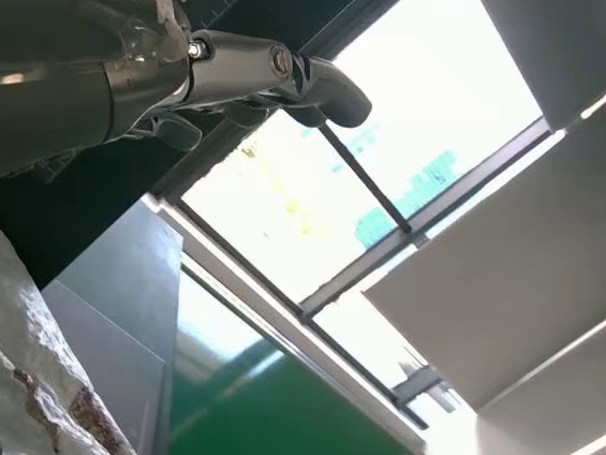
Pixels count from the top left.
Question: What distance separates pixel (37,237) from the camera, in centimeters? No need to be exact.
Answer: 33

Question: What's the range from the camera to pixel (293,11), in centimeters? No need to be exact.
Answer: 29

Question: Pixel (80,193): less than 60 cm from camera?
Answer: yep

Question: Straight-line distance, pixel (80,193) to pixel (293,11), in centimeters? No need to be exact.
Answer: 19

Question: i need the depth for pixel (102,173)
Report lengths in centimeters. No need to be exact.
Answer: 31

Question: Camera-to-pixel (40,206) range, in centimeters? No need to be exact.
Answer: 32

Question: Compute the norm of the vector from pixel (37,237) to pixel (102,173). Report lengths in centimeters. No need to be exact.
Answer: 8

